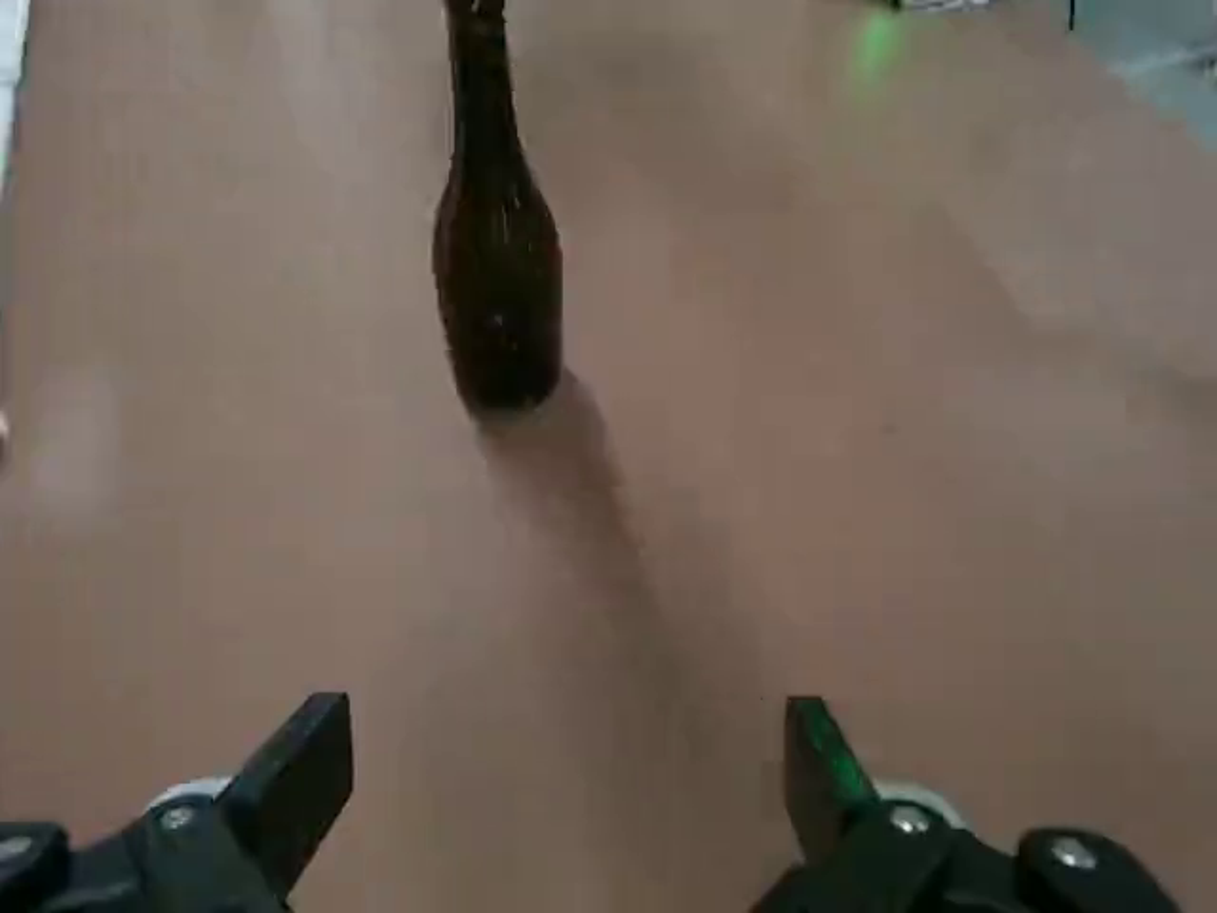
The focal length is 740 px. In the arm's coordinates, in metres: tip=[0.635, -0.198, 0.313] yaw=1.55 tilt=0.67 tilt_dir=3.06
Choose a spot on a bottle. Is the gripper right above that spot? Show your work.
Bottle: pixel (497, 255)
Spot straight below the gripper: (579, 835)
Error right in the picture ≈ -0.059 m
Error up in the picture ≈ 0.306 m
Picture right, in the arm's axes = (cos(yaw), sin(yaw)) = (cos(1.55), sin(1.55)) = (0.021, 1.000)
Picture up, in the arm's axes = (-sin(yaw), cos(yaw)) = (-1.000, 0.021)
Move = error right × picture right + error up × picture up = -0.059 × (0.021, 1.000) + 0.306 × (-1.000, 0.021) = (-0.307, -0.053) m
Goal = tip + move = (0.635, -0.198) + (-0.307, -0.053) = (0.328, -0.251) m
Distance to move = √((-0.307)² + (-0.053)²) = 0.312 m
Lined up (within 0.02 m)? 0.312 ≥ 0.02, so no
